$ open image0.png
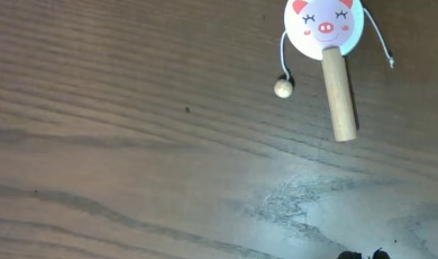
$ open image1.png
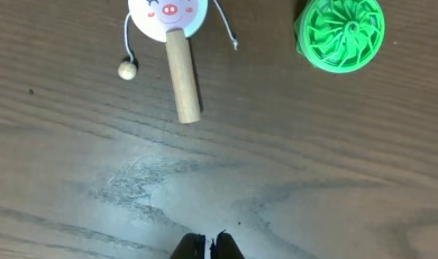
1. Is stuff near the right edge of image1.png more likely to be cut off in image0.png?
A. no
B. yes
B
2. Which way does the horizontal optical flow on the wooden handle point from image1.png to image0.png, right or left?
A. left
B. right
B
